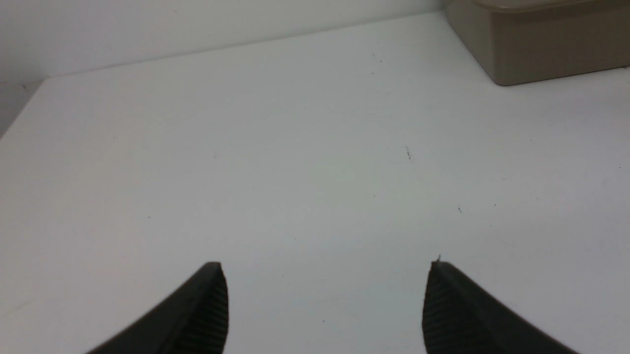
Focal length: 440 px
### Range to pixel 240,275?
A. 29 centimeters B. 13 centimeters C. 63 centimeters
A. 29 centimeters

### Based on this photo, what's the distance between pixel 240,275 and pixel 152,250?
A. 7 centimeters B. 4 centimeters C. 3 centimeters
A. 7 centimeters

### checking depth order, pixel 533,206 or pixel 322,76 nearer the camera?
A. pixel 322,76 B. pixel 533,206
B. pixel 533,206

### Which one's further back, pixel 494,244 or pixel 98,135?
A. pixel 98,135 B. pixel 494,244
A. pixel 98,135

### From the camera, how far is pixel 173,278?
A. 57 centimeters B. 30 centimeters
B. 30 centimeters

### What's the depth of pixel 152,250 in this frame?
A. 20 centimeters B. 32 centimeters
B. 32 centimeters

